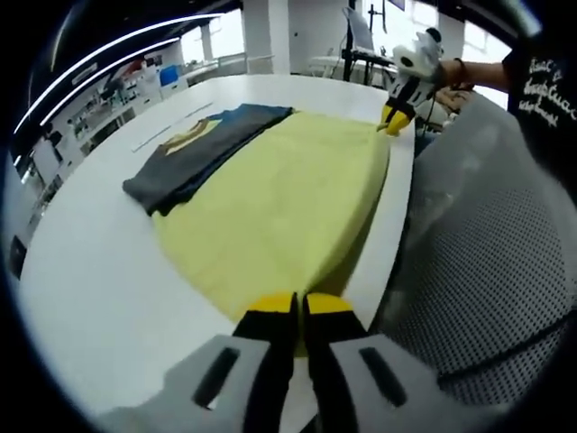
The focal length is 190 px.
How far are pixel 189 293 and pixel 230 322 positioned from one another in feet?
0.159

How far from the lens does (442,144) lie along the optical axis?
208 millimetres

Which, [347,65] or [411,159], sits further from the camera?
[347,65]

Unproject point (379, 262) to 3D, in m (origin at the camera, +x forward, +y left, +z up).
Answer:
(0.160, -0.075, -0.045)

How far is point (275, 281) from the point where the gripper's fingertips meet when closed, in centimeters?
1.7

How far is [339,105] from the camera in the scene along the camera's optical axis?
16.25 inches

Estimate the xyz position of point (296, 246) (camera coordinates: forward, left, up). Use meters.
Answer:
(0.154, 0.001, -0.028)

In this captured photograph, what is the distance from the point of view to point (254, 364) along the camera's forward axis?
47 millimetres

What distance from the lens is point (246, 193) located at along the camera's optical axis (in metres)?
0.209

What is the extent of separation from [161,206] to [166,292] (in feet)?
0.393

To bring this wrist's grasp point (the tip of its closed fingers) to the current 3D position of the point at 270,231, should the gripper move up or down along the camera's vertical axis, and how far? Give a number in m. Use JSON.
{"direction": "up", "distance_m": 0.034}

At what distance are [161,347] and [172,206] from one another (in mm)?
171

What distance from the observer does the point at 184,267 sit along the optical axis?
157mm

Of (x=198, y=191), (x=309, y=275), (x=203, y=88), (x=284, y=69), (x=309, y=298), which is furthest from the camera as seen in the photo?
(x=284, y=69)

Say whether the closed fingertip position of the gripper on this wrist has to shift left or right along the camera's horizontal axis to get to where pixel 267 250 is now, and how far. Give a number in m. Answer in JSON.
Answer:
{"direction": "left", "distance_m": 0.022}

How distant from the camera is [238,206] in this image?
196mm

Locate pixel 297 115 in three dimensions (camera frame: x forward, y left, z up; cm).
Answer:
(35.6, -0.1, 20.0)

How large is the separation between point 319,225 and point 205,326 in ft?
0.441

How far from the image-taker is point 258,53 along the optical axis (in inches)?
125.17

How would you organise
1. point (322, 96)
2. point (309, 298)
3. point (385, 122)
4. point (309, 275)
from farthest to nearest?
point (322, 96), point (385, 122), point (309, 275), point (309, 298)

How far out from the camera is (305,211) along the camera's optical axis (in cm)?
18.2

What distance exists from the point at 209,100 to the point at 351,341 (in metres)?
0.715

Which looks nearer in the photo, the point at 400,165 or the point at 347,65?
the point at 400,165

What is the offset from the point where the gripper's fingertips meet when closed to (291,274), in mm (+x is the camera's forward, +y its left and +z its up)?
(12, 2, 5)

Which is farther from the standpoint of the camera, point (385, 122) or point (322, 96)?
point (322, 96)

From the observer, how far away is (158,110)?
1.943 feet

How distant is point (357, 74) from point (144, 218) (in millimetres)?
2323
